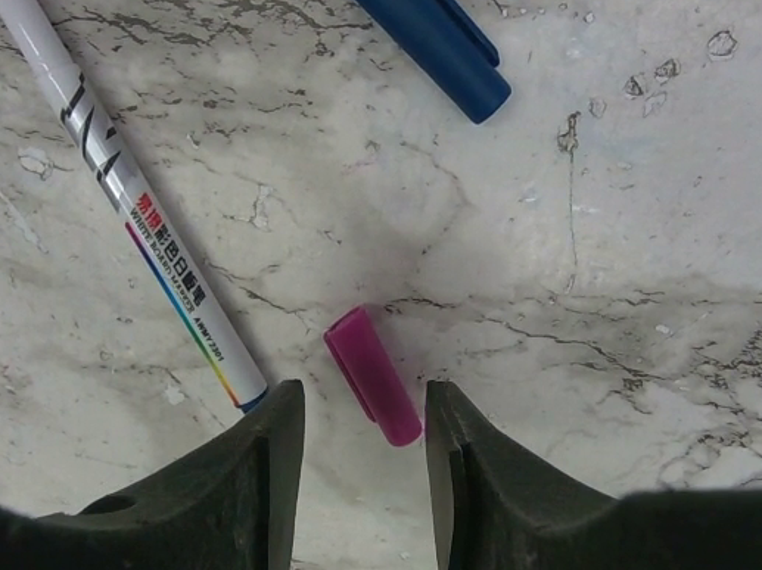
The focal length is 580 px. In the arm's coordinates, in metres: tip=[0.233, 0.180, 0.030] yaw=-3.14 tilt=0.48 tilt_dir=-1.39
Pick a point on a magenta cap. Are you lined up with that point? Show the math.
Magenta cap: at (376, 377)
Going straight down, the gripper lands at: (369, 373)
Gap right in the picture ≈ 0.002 m
Gap up in the picture ≈ -0.002 m
Picture right, in the arm's axes = (cos(yaw), sin(yaw)) = (cos(-3.14), sin(-3.14)) = (-1.000, -0.002)
Picture up, in the arm's axes = (-sin(yaw), cos(yaw)) = (0.002, -1.000)
Move = gap right * picture right + gap up * picture up = 0.002 * (-1.000, -0.002) + (-0.002) * (0.002, -1.000) = (-0.002, 0.002) m
New position = tip + move = (0.233, 0.180) + (-0.002, 0.002) = (0.231, 0.182) m
Length of the move = sqrt((-0.002)^2 + 0.002^2) = 0.003 m
Lined up (within 0.02 m)? 0.003 < 0.02, so yes
